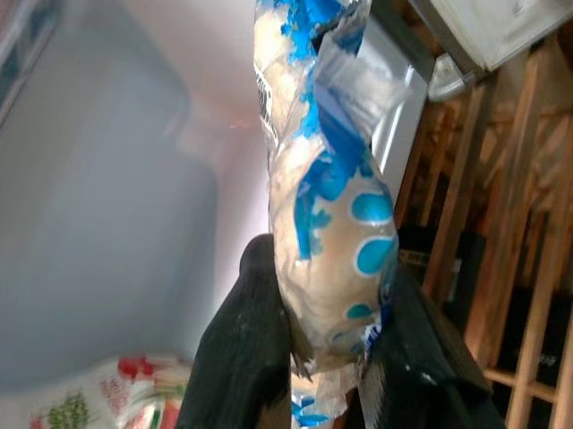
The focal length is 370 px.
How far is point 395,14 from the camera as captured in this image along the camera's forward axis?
0.20 metres

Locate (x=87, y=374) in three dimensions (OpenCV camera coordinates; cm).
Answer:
(-14.8, 11.9, 26.7)

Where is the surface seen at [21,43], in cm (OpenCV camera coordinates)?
(-14.7, -9.4, 20.0)

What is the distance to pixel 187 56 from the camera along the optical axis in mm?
285

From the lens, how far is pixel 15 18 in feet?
0.64

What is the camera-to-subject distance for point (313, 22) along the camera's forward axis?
0.234 feet

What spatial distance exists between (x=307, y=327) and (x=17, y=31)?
0.23 m

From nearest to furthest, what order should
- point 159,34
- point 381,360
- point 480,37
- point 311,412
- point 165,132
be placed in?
point 381,360 → point 311,412 → point 480,37 → point 159,34 → point 165,132

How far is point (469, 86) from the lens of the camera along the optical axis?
8.76 inches

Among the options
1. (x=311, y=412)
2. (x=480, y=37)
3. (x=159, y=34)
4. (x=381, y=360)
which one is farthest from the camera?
(x=159, y=34)

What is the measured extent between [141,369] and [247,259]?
23.9cm

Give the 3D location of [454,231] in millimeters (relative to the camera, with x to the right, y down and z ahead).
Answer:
(99, 10, 217)

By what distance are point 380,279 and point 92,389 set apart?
10.51 inches

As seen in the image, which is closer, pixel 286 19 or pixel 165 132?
pixel 286 19

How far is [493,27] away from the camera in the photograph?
184 millimetres

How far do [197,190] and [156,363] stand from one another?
0.16m

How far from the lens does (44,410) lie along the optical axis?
23.7cm

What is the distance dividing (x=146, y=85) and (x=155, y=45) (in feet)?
0.15

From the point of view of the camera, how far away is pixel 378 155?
0.744ft

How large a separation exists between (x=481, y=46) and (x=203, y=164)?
0.820ft

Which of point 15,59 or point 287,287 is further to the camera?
point 15,59

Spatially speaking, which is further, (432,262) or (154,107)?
(154,107)

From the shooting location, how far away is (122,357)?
0.31 meters
